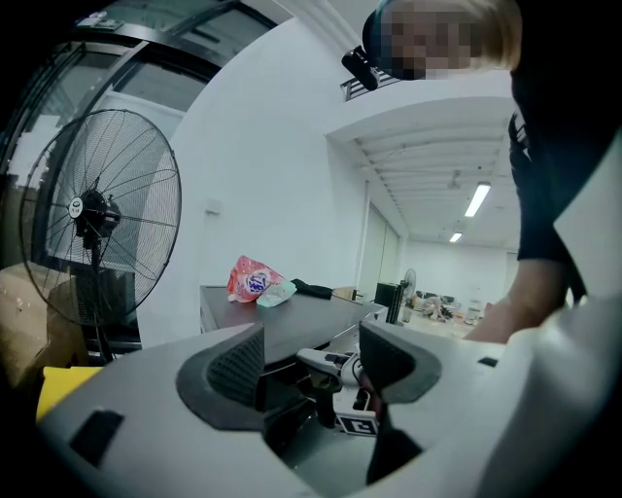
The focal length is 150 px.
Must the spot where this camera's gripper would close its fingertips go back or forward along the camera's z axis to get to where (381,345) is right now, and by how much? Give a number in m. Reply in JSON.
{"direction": "back", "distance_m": 0.031}

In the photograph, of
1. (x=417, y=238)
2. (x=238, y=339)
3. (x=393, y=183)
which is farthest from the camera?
(x=417, y=238)

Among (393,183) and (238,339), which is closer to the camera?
(238,339)

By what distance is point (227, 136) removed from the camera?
754mm

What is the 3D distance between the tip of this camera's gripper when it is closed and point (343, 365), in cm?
18.4

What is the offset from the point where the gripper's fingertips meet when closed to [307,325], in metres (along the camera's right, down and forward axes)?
(-0.020, 0.164, 0.280)

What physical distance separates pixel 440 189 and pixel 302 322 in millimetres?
3359

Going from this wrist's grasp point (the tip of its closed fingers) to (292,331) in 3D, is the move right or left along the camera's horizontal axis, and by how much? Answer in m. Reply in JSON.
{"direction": "left", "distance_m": 0.059}

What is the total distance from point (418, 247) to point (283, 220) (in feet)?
16.469

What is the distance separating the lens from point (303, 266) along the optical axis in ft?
4.514

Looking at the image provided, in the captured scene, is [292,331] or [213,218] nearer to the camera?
[292,331]

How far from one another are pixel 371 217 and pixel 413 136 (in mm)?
1688

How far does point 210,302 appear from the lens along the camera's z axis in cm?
39.7

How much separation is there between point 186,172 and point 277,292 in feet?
2.787

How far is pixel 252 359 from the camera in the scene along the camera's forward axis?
85 mm

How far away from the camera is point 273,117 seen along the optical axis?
0.960 m

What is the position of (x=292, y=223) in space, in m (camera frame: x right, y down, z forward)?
(-0.170, -0.225, 1.233)

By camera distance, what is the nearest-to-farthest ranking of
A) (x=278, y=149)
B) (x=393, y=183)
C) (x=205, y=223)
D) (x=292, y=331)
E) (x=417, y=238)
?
(x=292, y=331) → (x=205, y=223) → (x=278, y=149) → (x=393, y=183) → (x=417, y=238)

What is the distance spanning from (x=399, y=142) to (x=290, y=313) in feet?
7.878

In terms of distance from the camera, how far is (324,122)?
1412 millimetres

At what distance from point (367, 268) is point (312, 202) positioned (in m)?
2.123

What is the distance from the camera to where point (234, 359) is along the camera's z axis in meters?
0.068

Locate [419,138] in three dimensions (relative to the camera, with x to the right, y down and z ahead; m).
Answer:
(1.405, -1.451, 1.374)

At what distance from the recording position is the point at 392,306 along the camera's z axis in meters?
2.313

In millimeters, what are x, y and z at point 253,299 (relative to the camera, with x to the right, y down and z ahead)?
(-210, 178, 487)

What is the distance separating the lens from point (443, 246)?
385.9cm
